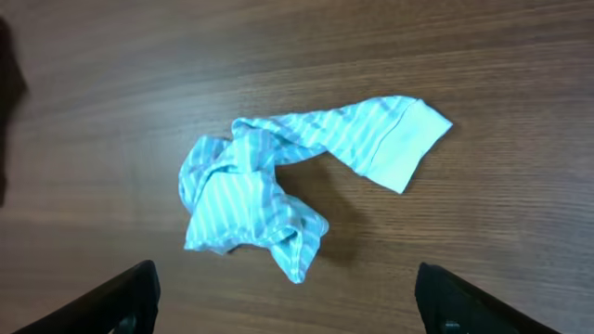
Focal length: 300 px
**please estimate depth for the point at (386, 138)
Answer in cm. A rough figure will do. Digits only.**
23

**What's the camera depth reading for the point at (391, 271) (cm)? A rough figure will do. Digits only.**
25

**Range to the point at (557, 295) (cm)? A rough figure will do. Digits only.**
21

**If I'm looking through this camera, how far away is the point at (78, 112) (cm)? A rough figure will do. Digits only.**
37

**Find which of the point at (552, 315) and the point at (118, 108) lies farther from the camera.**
point at (118, 108)

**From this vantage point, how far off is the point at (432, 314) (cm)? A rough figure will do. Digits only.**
9

